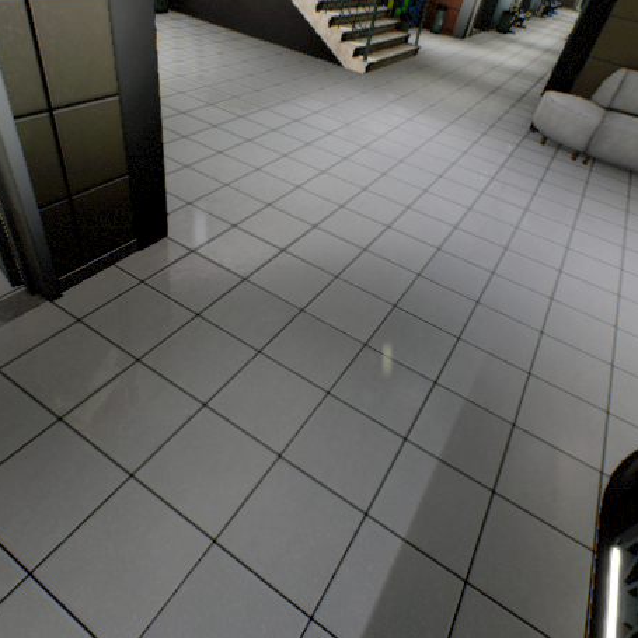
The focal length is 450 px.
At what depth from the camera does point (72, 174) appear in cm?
253

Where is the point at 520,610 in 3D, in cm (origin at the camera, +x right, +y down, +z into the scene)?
(86, 125, 200)

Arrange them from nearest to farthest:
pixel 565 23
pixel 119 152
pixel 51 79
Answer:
1. pixel 51 79
2. pixel 119 152
3. pixel 565 23

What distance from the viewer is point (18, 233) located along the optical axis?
8.19ft

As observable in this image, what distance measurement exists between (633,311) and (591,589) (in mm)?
2534

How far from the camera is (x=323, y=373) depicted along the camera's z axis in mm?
2748

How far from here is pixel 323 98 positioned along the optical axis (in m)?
6.53

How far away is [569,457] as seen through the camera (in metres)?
2.62

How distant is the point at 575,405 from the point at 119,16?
3498 mm

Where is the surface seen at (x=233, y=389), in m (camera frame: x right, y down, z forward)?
(-0.49, 0.39, 2.55)

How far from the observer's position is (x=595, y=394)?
302cm

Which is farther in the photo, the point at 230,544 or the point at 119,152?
the point at 119,152

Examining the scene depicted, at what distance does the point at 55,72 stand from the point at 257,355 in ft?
6.03

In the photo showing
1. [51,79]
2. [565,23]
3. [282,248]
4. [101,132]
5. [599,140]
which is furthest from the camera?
[565,23]

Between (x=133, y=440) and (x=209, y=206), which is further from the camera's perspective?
(x=209, y=206)

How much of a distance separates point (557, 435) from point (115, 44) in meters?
3.34

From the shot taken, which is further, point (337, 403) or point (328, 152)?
point (328, 152)

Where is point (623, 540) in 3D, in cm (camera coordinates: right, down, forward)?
(137, 99, 210)

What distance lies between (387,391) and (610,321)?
216 cm

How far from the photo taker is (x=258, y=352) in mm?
2779

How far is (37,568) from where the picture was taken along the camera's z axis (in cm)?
178

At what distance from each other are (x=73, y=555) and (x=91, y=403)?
2.46ft

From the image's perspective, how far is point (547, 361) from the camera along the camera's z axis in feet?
10.4
